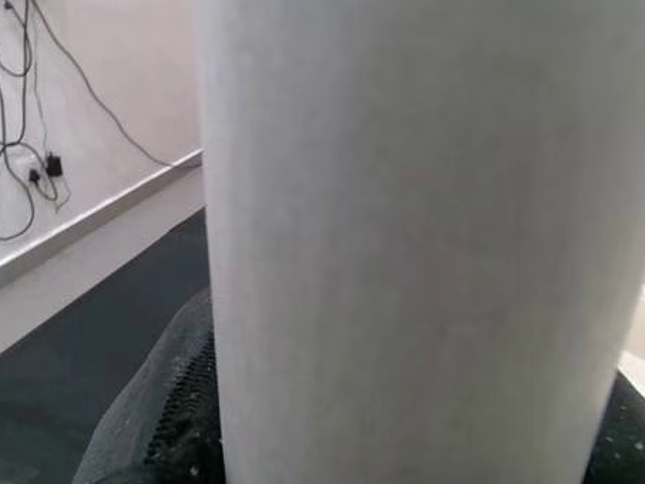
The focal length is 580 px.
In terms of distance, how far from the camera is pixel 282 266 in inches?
2.00

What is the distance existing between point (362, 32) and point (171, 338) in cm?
4.6

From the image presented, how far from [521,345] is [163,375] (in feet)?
0.127

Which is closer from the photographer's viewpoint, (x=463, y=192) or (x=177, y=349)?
(x=463, y=192)

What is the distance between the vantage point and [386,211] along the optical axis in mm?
46

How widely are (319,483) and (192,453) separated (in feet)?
0.047

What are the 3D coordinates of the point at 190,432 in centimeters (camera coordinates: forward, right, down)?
(6.1, -1.4, 2.0)

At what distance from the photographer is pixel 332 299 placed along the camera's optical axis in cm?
5.0

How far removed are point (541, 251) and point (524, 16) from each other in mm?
18

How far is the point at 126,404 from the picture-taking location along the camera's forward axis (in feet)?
0.214

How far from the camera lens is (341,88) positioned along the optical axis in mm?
43

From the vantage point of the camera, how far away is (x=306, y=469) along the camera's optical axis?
5.4 centimetres

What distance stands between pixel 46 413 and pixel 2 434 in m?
0.017

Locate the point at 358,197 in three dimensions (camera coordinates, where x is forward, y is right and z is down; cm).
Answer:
(4.6, 0.3, -0.4)

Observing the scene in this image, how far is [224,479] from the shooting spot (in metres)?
0.060

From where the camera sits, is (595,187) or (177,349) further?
(177,349)

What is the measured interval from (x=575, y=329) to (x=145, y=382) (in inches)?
1.82

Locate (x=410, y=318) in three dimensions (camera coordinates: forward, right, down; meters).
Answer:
(0.049, 0.007, 0.006)

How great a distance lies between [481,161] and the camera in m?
0.044

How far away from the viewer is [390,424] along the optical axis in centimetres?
5.4

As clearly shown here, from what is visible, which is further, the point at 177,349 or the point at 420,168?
the point at 177,349
